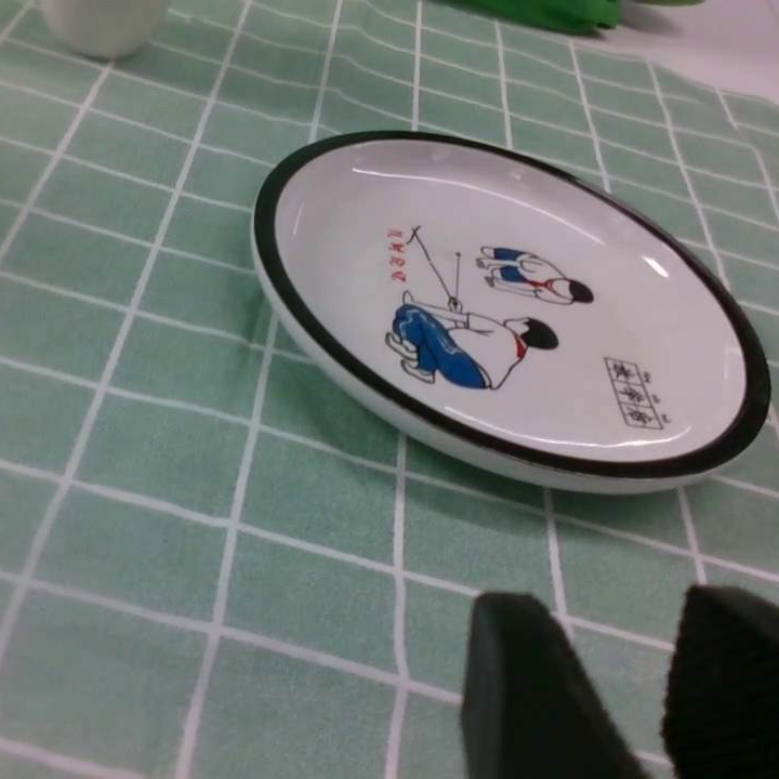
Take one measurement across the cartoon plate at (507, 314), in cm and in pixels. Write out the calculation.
True size ≈ 18.6 cm
Opposite edges: (260, 191), (754, 438)
Size in pixels = sqrt((754 - 260)^2 + (438 - 191)^2) = 552 px
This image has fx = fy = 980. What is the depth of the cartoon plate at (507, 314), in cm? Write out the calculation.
Depth = focal length * true size / size in pixels = 980 * 18.6 / 552 = 33.0 cm
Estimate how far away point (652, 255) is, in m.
0.392
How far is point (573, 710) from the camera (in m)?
0.087
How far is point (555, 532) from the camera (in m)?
0.300
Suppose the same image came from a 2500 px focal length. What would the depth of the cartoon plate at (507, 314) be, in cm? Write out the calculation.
Depth = focal length * true size / size in pixels = 2500 * 18.6 / 552 = 84.2 cm
